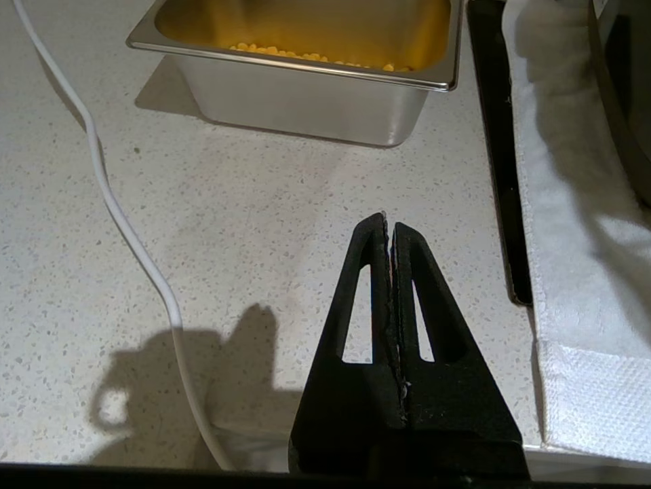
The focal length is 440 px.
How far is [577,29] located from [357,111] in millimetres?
319

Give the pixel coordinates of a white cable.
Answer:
(130, 230)

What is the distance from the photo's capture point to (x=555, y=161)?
39.3cm

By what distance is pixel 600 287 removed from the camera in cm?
32.4

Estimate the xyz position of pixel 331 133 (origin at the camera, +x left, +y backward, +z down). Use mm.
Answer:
(-6, -404, -101)

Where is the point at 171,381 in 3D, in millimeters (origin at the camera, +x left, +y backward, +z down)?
(100, -291, 90)

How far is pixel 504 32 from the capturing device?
501 mm

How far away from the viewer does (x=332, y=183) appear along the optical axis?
384mm

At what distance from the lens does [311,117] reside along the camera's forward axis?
389 millimetres

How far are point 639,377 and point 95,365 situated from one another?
0.366m

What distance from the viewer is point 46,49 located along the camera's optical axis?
48.2 cm

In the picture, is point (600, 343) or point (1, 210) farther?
point (1, 210)

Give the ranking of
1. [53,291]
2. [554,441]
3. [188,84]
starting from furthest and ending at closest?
[188,84], [53,291], [554,441]

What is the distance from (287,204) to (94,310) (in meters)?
0.165

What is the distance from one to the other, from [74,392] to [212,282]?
0.112 metres

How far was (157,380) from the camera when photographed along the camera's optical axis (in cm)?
29.1

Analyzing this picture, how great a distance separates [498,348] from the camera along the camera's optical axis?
303mm

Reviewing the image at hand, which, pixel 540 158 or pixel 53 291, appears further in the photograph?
pixel 540 158
